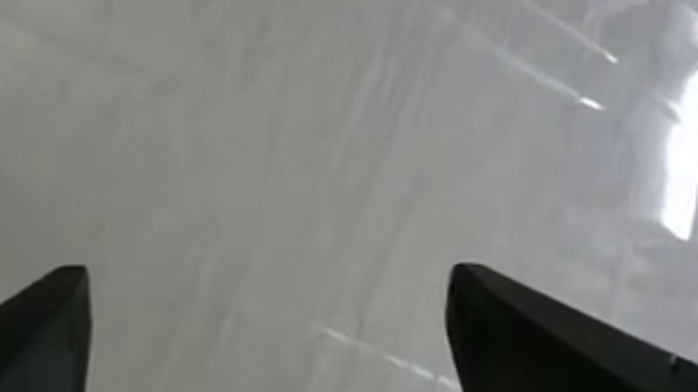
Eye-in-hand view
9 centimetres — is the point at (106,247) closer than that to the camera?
no

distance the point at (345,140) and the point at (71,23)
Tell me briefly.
The straight-line distance between the point at (345,140) and the point at (71,23) is 84 millimetres.

